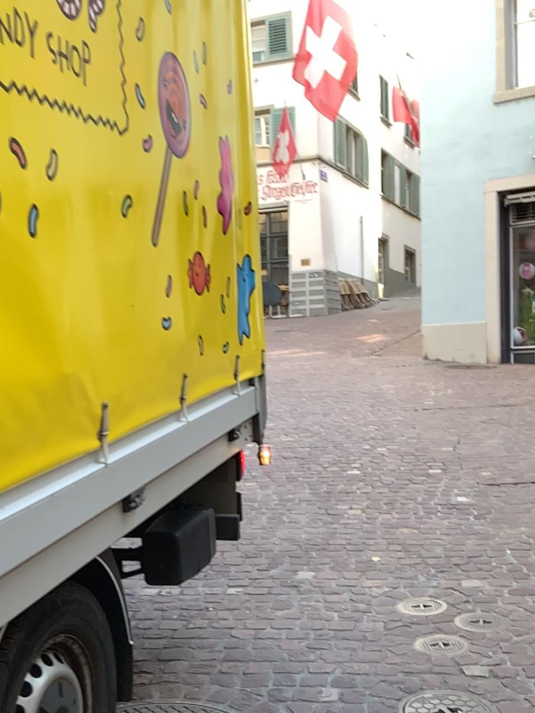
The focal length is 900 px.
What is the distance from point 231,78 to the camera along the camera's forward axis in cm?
307

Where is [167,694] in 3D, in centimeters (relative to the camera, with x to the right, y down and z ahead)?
(-33, 112, 295)

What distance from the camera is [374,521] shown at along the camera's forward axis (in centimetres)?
487

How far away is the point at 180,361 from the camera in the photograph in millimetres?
2756

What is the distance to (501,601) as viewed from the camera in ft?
12.0

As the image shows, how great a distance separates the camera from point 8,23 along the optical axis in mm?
1744

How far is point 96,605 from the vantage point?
2329 millimetres

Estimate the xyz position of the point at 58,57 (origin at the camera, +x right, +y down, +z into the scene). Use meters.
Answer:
(-0.44, -0.63, 1.94)

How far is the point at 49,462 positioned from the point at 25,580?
0.25 m

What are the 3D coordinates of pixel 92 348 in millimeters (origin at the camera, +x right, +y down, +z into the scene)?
(-404, -18, 2092)

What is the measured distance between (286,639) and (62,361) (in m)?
1.84

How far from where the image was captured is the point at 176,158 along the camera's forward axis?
2.66 m

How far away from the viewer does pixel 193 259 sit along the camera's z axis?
9.31ft

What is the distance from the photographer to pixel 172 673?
310cm
